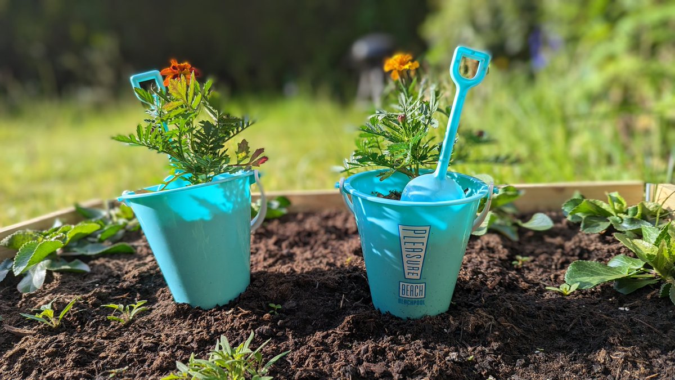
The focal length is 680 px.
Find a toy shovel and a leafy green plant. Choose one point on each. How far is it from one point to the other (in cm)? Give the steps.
Toy shovel: at (439, 177), depth: about 77.1 cm
Leafy green plant: at (409, 127), depth: about 79.8 cm
Gap across the image: about 6.6 cm
Depth gap = 79.8 - 77.1 = 2.7 cm
Distance = sqrt(gap across the image^2 + depth gap^2) = sqrt(6.6^2 + 2.7^2) = 7.1 cm
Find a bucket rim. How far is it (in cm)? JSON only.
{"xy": [410, 202], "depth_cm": 73.8}
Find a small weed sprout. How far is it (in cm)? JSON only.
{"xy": [226, 363], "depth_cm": 70.6}
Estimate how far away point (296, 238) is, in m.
1.108
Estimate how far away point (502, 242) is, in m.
1.040
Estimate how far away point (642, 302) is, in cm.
85.8
